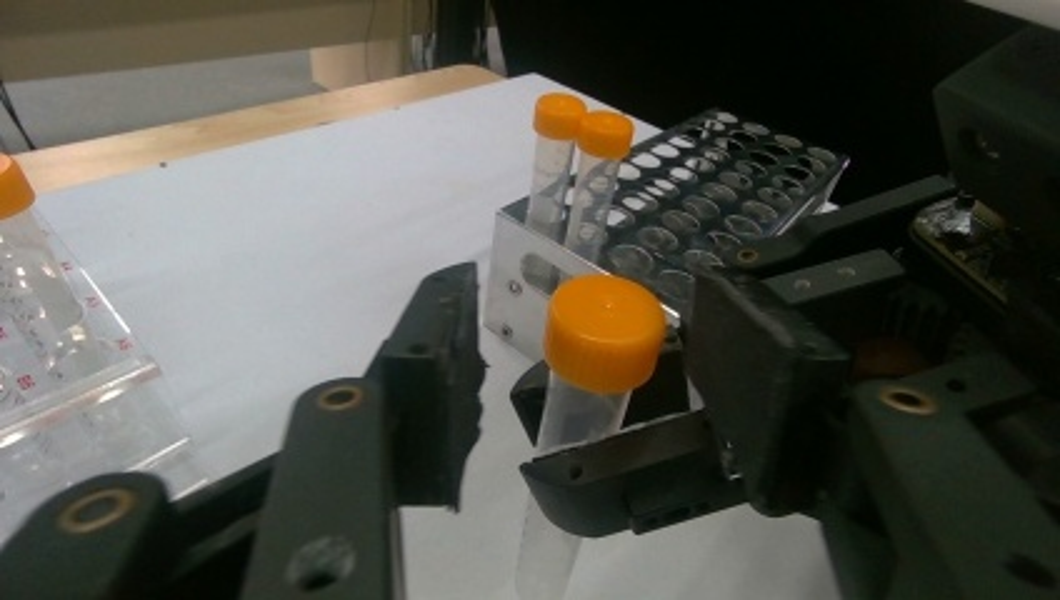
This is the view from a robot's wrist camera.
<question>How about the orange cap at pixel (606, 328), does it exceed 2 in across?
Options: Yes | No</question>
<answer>No</answer>
